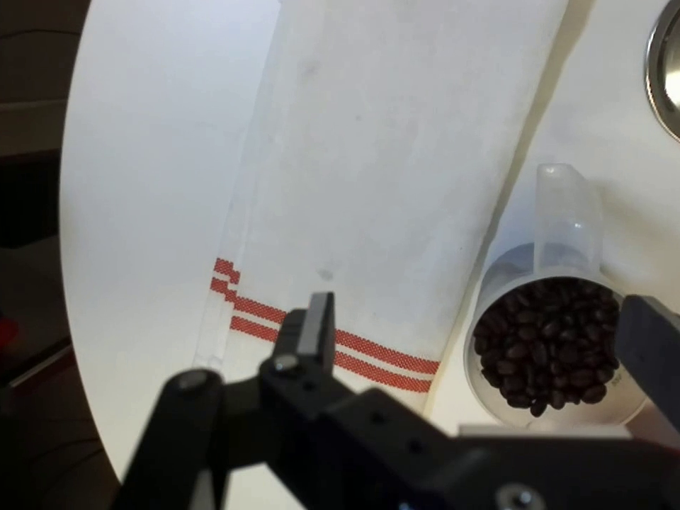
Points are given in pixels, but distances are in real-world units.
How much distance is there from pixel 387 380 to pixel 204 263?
147 millimetres

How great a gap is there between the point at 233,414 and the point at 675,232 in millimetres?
269

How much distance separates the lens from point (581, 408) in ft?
0.829

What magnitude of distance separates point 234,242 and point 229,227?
1.0 cm

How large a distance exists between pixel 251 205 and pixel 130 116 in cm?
9.9

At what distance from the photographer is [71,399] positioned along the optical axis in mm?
1479

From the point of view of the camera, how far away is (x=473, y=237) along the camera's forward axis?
301 millimetres

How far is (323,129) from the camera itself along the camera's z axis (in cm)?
30.6

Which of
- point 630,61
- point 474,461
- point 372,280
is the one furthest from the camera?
point 372,280

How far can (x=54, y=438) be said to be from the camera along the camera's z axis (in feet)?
5.020

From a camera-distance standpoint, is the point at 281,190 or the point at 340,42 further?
the point at 281,190

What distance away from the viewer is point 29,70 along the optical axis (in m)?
1.202

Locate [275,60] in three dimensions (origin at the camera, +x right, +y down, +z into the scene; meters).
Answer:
(-0.037, -0.113, 0.305)

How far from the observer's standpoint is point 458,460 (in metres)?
0.078

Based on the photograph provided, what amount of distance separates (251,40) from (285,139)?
0.195 ft

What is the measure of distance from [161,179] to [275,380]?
0.905ft

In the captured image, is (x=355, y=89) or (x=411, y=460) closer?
(x=411, y=460)

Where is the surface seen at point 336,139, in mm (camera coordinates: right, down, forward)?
(-2, -68, 305)

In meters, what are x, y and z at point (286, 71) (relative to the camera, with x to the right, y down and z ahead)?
(-0.031, -0.106, 0.304)

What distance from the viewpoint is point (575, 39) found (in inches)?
10.25

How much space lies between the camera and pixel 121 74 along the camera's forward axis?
340mm

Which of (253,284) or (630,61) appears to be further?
(253,284)

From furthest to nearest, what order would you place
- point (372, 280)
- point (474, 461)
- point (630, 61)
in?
point (372, 280) > point (630, 61) > point (474, 461)
